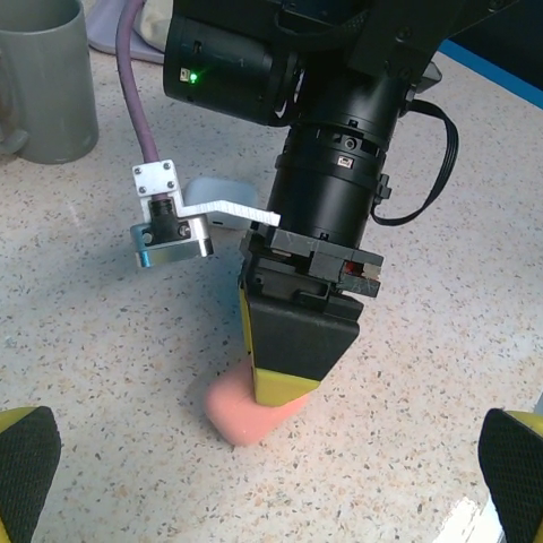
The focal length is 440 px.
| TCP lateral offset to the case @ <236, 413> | 2 cm to the left |
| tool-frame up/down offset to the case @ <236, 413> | 11 cm down |
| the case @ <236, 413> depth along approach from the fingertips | 12 cm |
